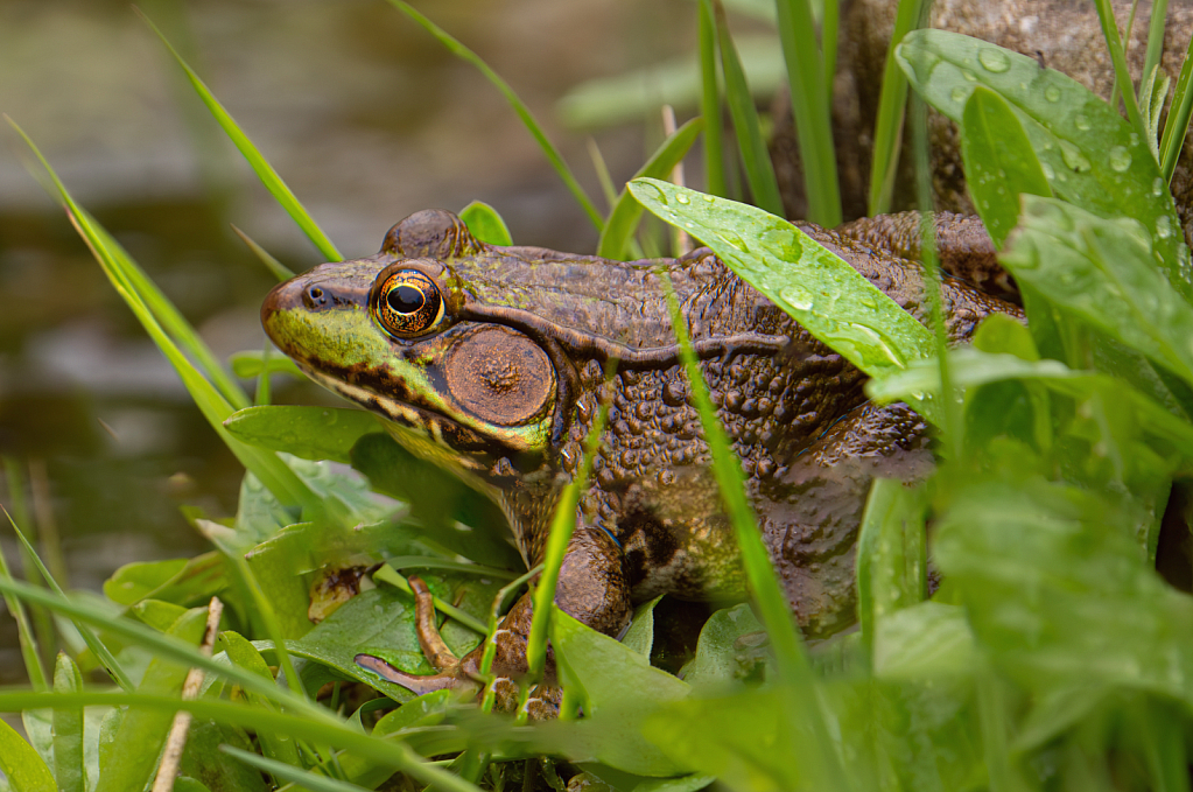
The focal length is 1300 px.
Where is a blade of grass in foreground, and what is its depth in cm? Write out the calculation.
Position in the image: (559, 551)
Endpoints: (518, 716), (606, 377)
Span in the image = sqrt((606 - 518)^2 + (716 - 377)^2) = 350 px
Real span ≈ 3.1 cm
Distance = focal length * real span / span in the image = 1300 * 3.1 / 350 = 11.5 cm
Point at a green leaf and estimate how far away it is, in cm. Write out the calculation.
Position in the image: (797, 277)
Endpoints: (639, 179), (926, 356)
Span in the image = sqrt((926 - 639)^2 + (356 - 179)^2) = 337 px
Real span ≈ 3.3 cm
Distance = focal length * real span / span in the image = 1300 * 3.3 / 337 = 12.7 cm
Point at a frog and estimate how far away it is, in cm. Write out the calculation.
Position in the image: (619, 354)
Endpoints: (273, 341), (930, 449)
Span in the image = sqrt((930 - 273)^2 + (449 - 341)^2) = 666 px
Real span ≈ 7.8 cm
Distance = focal length * real span / span in the image = 1300 * 7.8 / 666 = 15.2 cm
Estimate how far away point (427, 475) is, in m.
0.164
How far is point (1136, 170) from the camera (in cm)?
12.4
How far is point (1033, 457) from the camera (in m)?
0.107
